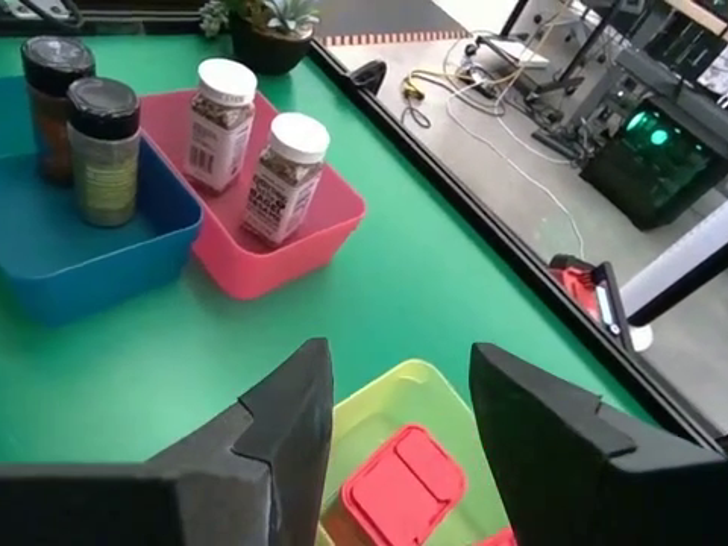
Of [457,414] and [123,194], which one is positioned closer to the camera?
[457,414]

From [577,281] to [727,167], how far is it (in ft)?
5.054

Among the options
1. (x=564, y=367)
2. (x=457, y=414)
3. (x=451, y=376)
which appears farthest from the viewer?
(x=564, y=367)

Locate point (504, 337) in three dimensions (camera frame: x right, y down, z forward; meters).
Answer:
(0.133, 0.061, 0.470)

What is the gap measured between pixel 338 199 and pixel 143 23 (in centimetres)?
34.5

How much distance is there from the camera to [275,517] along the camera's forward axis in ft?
0.199

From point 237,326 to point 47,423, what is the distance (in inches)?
5.31

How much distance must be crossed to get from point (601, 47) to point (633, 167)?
3.486 ft

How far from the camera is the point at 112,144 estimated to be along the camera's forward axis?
334 mm

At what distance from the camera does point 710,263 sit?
1.622 m

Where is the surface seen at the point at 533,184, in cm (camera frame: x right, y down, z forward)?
(82.7, -43.4, 242.4)

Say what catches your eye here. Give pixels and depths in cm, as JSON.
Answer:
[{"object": "blue tray", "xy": [64, 249], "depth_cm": 36.1}, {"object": "pink tray", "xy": [275, 272], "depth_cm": 37.5}]

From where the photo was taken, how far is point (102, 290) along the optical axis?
322 mm

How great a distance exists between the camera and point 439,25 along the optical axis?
10.752ft

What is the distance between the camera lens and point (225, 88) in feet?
1.210

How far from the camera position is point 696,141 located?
2.287 meters

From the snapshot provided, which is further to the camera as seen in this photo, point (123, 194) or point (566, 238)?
point (566, 238)

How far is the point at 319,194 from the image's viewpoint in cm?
42.9
